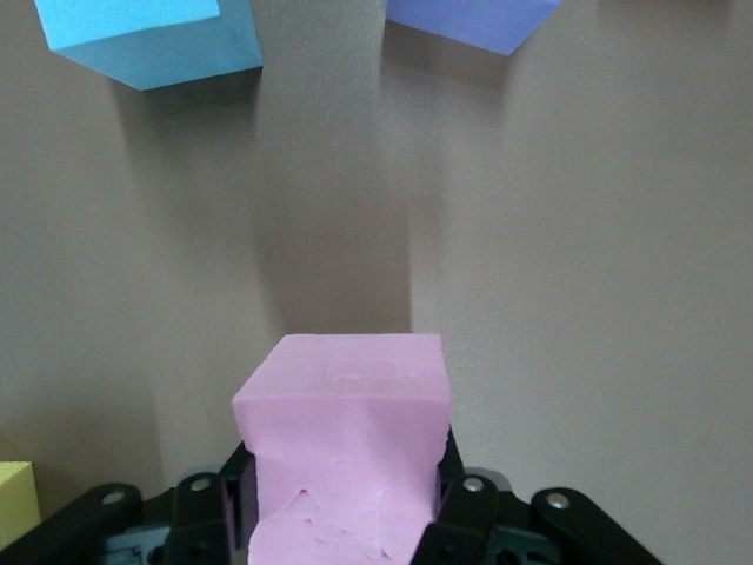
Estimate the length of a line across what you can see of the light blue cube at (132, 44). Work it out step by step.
True size ≈ 7.8 cm
Edges: (48, 44), (258, 44)
Size in pixels = 258 - 48 = 210 px
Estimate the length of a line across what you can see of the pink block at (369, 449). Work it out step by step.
True size ≈ 5.7 cm
Edges: (247, 449), (444, 449)
Size in pixels = 444 - 247 = 197 px
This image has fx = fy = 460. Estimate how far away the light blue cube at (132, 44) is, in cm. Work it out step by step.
Depth = focal length × true size / size in pixels = 460 × 7.8 / 210 = 17.1 cm
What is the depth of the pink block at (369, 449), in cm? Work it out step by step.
Depth = focal length × true size / size in pixels = 460 × 5.7 / 197 = 13.3 cm
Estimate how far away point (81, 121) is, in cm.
21.5
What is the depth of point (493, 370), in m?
0.242
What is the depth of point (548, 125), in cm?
21.8
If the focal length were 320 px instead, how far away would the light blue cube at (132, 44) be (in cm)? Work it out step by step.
Depth = focal length × true size / size in pixels = 320 × 7.8 / 210 = 11.9 cm
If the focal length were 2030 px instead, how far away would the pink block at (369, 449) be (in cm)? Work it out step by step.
Depth = focal length × true size / size in pixels = 2030 × 5.7 / 197 = 58.7 cm
